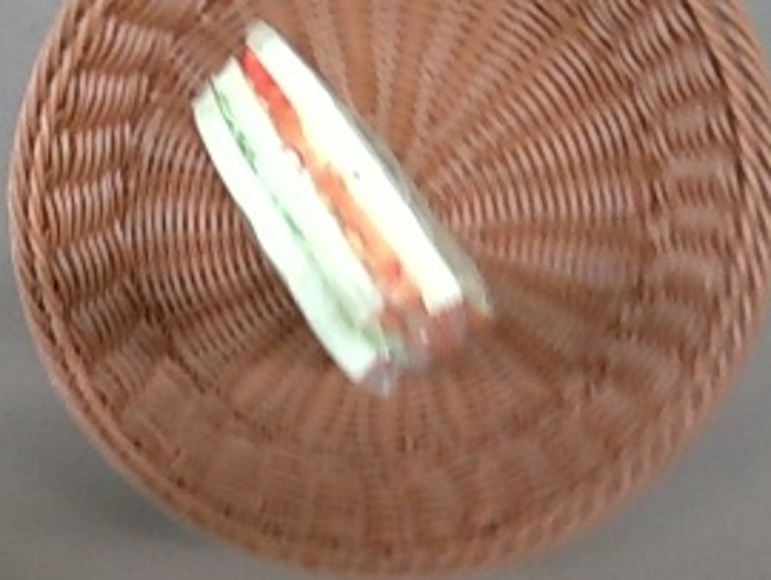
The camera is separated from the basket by 18 in.
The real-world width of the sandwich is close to 2 in.
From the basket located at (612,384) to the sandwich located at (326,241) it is 6 in.
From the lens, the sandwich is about 15 in away.
